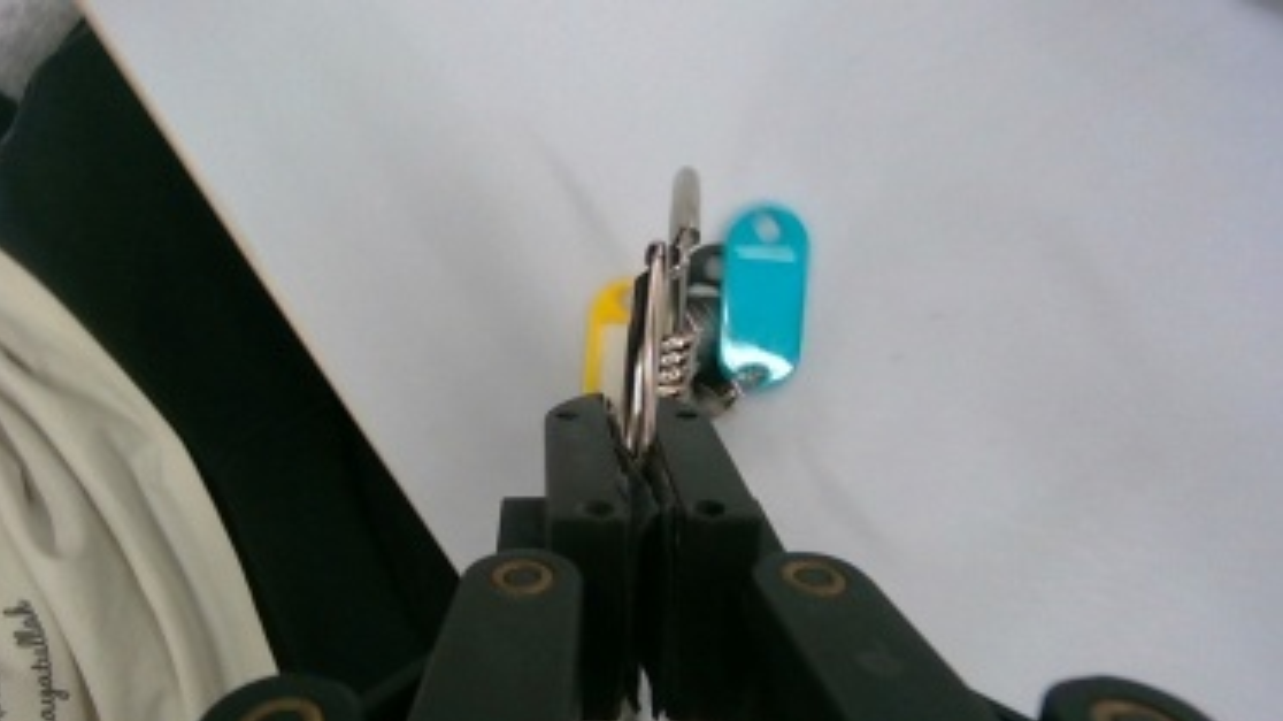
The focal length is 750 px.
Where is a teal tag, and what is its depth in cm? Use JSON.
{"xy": [763, 274], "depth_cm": 18.6}
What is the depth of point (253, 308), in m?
0.335
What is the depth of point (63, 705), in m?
0.302
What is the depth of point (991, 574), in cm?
19.4
